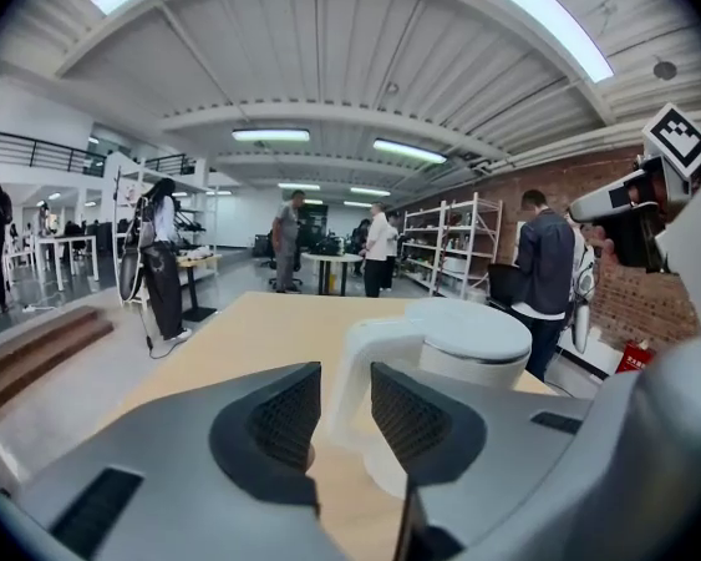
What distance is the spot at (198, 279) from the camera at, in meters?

3.201 meters

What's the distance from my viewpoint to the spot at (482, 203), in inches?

99.4 inches

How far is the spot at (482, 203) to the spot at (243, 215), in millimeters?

5919 millimeters

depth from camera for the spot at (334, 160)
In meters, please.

3.749 meters

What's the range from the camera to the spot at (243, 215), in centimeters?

497.4 centimeters

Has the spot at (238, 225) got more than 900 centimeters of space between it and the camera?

No

